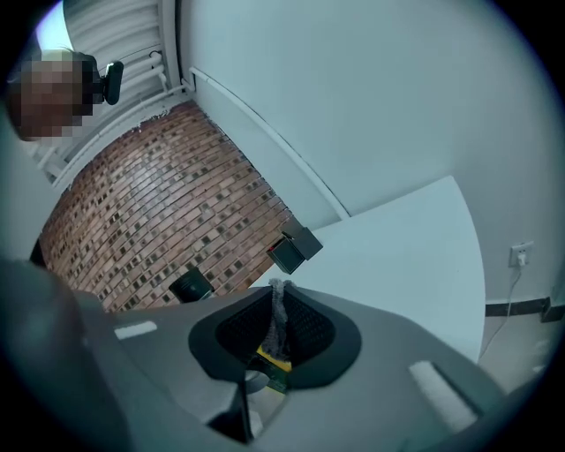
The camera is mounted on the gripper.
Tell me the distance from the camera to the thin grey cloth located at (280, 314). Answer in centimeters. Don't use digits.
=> Nine centimetres
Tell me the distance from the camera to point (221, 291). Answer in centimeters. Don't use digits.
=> Sixty-eight centimetres
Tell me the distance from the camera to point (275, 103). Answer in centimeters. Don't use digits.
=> Forty-five centimetres
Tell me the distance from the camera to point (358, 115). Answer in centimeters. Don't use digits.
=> Twenty-nine centimetres
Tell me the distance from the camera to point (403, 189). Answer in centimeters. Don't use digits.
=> Thirty-two centimetres
